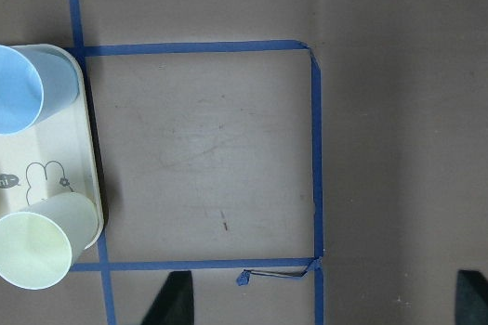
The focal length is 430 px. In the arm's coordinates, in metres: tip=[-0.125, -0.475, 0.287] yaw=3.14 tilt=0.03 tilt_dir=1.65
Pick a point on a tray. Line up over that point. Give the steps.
Tray: at (44, 162)
Going straight down, the gripper lands at: (308, 139)
Gap right in the picture ≈ -0.283 m
Gap up in the picture ≈ -0.018 m
Picture right, in the arm's axes = (cos(yaw), sin(yaw)) = (cos(3.14), sin(3.14)) = (-1.000, 0.002)
Picture up, in the arm's axes = (-sin(yaw), cos(yaw)) = (-0.002, -1.000)
Move = gap right × picture right + gap up × picture up = -0.283 × (-1.000, 0.002) + (-0.018) × (-0.002, -1.000) = (0.283, 0.017) m
Target = tip + move = (-0.125, -0.475) + (0.283, 0.017) = (0.158, -0.458) m
Length of the move = √(0.283² + 0.017²) = 0.284 m
Lined up to begin with (within 0.02 m)? 0.284 ≥ 0.02, so no
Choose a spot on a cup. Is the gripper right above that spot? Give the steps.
Cup: at (42, 239)
Going straight down, the gripper lands at: (308, 139)
Gap right in the picture ≈ -0.282 m
Gap up in the picture ≈ -0.096 m
Picture right, in the arm's axes = (cos(yaw), sin(yaw)) = (cos(3.14), sin(3.14)) = (-1.000, 0.002)
Picture up, in the arm's axes = (-sin(yaw), cos(yaw)) = (-0.002, -1.000)
Move = gap right × picture right + gap up × picture up = -0.282 × (-1.000, 0.002) + (-0.096) × (-0.002, -1.000) = (0.282, 0.095) m
Target = tip + move = (-0.125, -0.475) + (0.282, 0.095) = (0.157, -0.380) m
Length of the move = √(0.282² + 0.095²) = 0.298 m
Lined up (within 0.02 m)? 0.298 ≥ 0.02, so no
